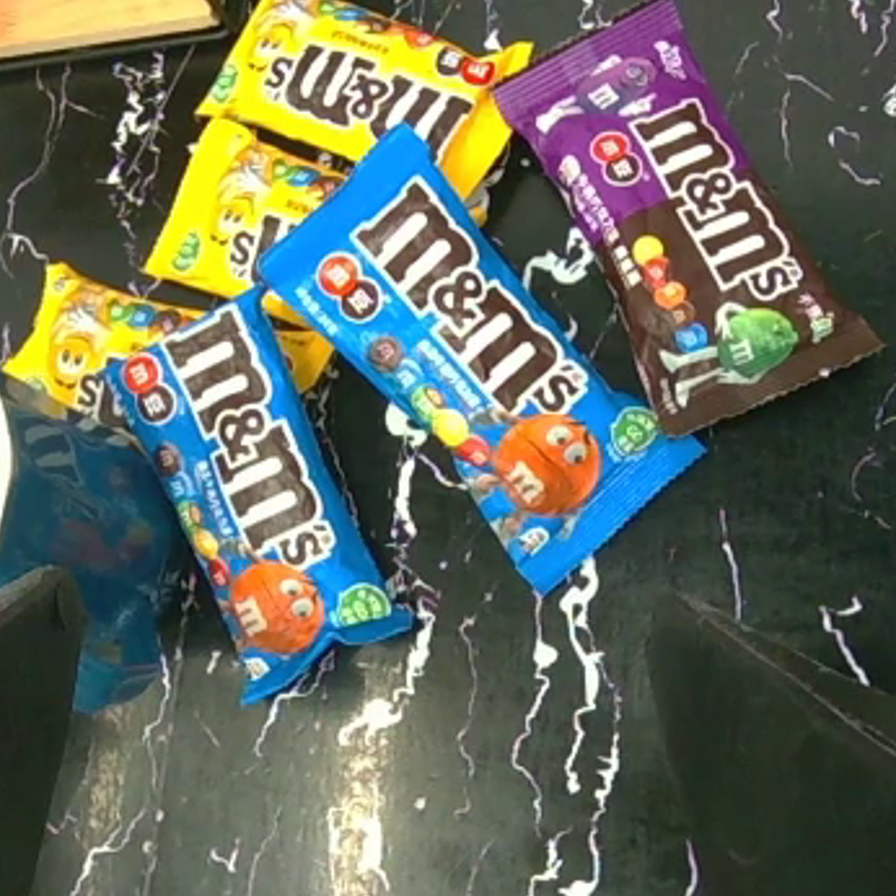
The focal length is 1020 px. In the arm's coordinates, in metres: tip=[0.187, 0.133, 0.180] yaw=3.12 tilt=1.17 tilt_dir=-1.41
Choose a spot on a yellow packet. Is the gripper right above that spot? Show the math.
Yellow packet: pixel (322, 73)
Going straight down, the gripper lands at: (584, 688)
Error right in the picture ≈ -0.073 m
Error up in the picture ≈ 0.212 m
Picture right, in the arm's axes = (cos(yaw), sin(yaw)) = (cos(3.12), sin(3.12)) = (-1.000, 0.022)
Picture up, in the arm's axes = (-sin(yaw), cos(yaw)) = (-0.022, -1.000)
Move = error right × picture right + error up × picture up = -0.073 × (-1.000, 0.022) + 0.212 × (-0.022, -1.000) = (0.068, -0.214) m
New position = tip + move = (0.187, 0.133) + (0.068, -0.214) = (0.255, -0.081) m
Distance to move = √(0.068² + (-0.214)²) = 0.225 m
Lined up (within 0.02 m)? 0.225 ≥ 0.02, so no
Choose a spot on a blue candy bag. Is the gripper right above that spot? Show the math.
Blue candy bag: pixel (392, 270)
Going straight down, the gripper lands at: (584, 688)
Error right in the picture ≈ -0.042 m
Error up in the picture ≈ 0.122 m
Picture right, in the arm's axes = (cos(yaw), sin(yaw)) = (cos(3.12), sin(3.12)) = (-1.000, 0.022)
Picture up, in the arm's axes = (-sin(yaw), cos(yaw)) = (-0.022, -1.000)
Move = error right × picture right + error up × picture up = -0.042 × (-1.000, 0.022) + 0.122 × (-0.022, -1.000) = (0.039, -0.123) m
New position = tip + move = (0.187, 0.133) + (0.039, -0.123) = (0.226, 0.010) m
Distance to move = √(0.039² + (-0.123)²) = 0.129 m
Lined up (within 0.02 m)? 0.129 ≥ 0.02, so no
